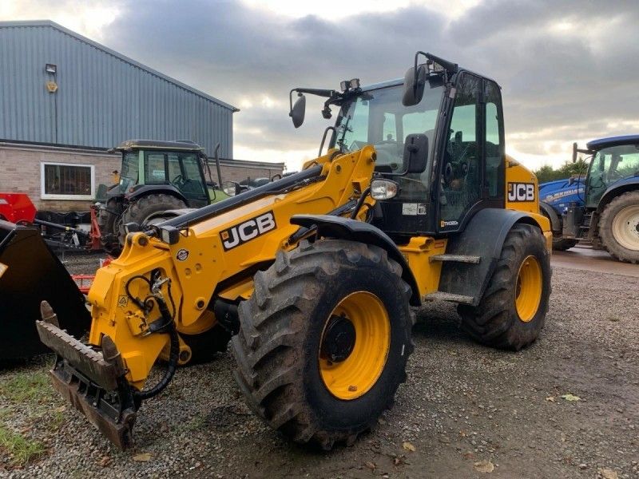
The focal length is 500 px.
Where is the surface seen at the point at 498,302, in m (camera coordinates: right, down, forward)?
(1.64, 0.58, 4.56)

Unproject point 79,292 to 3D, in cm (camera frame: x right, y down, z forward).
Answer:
(-203, 45, 420)

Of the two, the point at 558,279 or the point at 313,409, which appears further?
the point at 558,279

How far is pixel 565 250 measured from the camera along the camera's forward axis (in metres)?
13.7

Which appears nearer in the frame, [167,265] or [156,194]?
[167,265]

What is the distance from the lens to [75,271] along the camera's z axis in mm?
9289

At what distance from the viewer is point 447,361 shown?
4.53 metres

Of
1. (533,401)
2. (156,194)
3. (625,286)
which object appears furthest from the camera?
(156,194)

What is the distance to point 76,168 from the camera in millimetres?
15812

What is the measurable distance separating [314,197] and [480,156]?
2.06 metres

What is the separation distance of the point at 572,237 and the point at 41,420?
12.4m

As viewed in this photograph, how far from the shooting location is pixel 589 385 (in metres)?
4.08

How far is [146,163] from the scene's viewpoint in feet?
36.0

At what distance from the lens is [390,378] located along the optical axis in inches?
127

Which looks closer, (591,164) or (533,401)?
(533,401)

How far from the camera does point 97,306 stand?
3.01m

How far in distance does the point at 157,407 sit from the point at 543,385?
119 inches

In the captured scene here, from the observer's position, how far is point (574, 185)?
13148 mm

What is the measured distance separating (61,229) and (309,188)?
26.4ft

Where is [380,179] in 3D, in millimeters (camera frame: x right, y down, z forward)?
(472, -466, 3840)

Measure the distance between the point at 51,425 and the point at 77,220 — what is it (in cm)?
1062

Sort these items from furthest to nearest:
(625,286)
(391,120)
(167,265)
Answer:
(625,286)
(391,120)
(167,265)

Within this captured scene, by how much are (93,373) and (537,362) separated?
3795 mm
